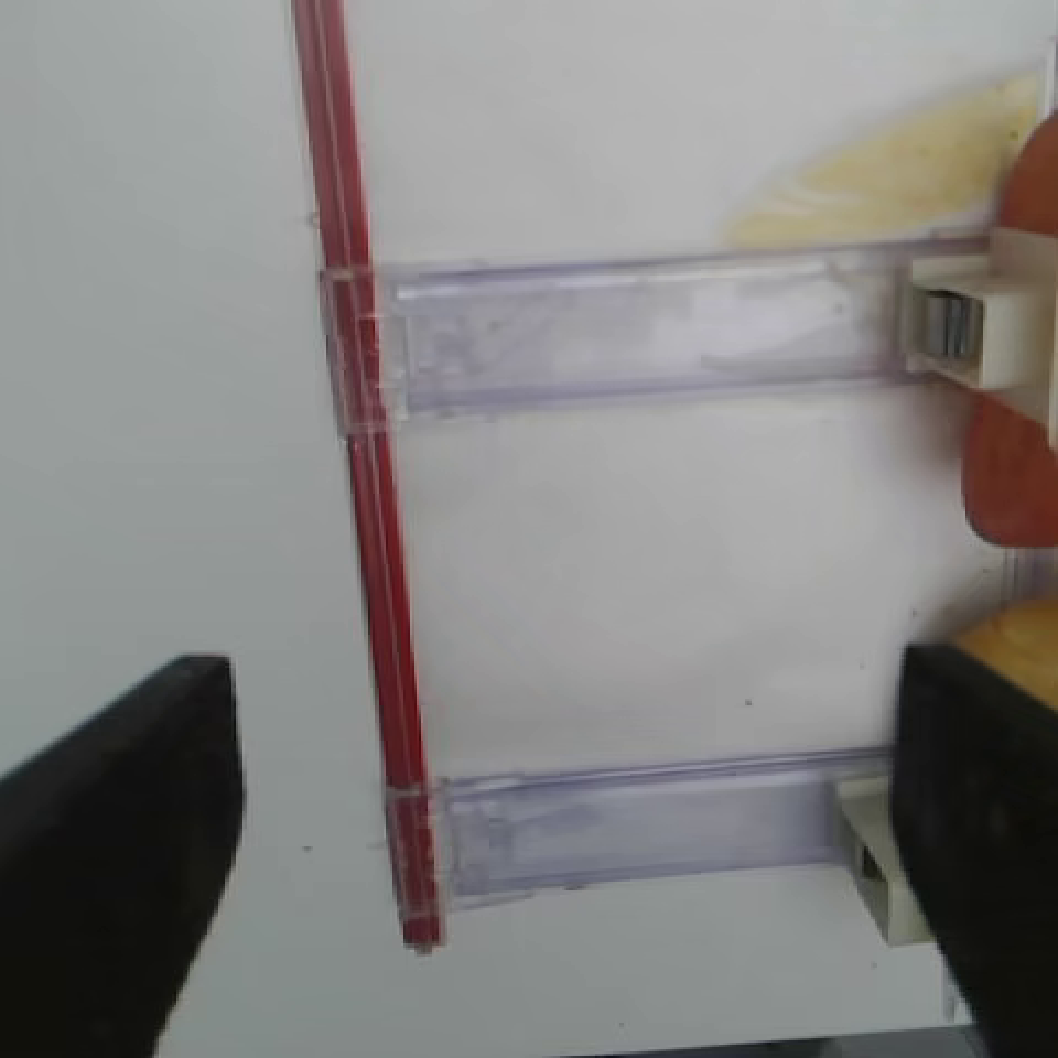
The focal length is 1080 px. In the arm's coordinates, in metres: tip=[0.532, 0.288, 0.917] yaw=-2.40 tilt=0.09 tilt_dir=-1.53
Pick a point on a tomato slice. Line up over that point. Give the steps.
Tomato slice: at (1032, 497)
Spot straight below the gripper: (526, 411)
Gap right in the picture: about 0.103 m
Gap up in the picture: about -0.009 m
Picture right, in the arm's axes = (cos(yaw), sin(yaw)) = (cos(-2.40), sin(-2.40)) = (-0.737, -0.675)
Picture up, in the arm's axes = (-sin(yaw), cos(yaw)) = (0.675, -0.737)
Move = gap right * picture right + gap up * picture up = 0.103 * (-0.737, -0.675) + (-0.009) * (0.675, -0.737) = (-0.082, -0.063) m
Goal = tip + move = (0.532, 0.288) + (-0.082, -0.063) = (0.450, 0.225) m
Length of the move = sqrt((-0.082)^2 + (-0.063)^2) = 0.103 m
Lined up to begin with (within 0.02 m)? 0.103 >= 0.02, so no
